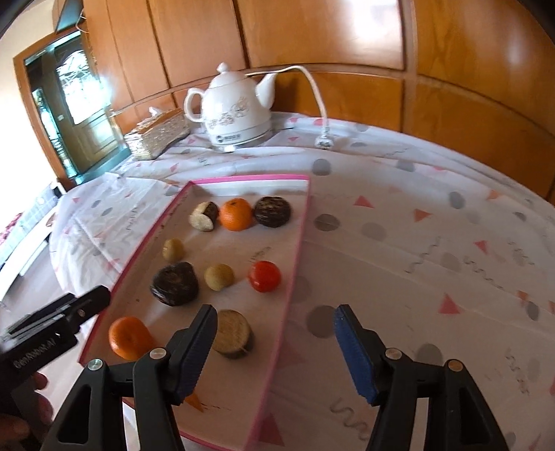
> Could you estimate how far the white ceramic kettle at (237, 111) is from the camera?
42.3 centimetres
> Could you estimate how far pixel (459, 238) is from the camera?
23.0 centimetres
> Could you estimate how far the red tomato at (264, 276) is from the camera?
19.7 centimetres
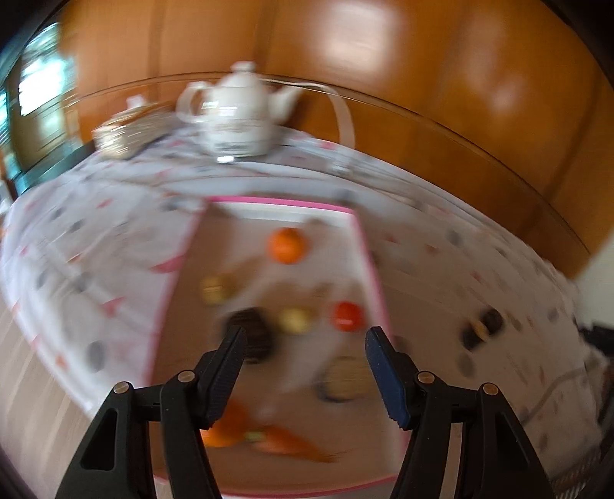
> Could you estimate how far the carrot at (291, 441) is from the camera?
13.1 centimetres
> Could you estimate how far the pink-rimmed tray at (363, 245) is from the camera?
26.2 centimetres
> Could you estimate how far pixel (378, 122) is from the camera?
41.9 centimetres
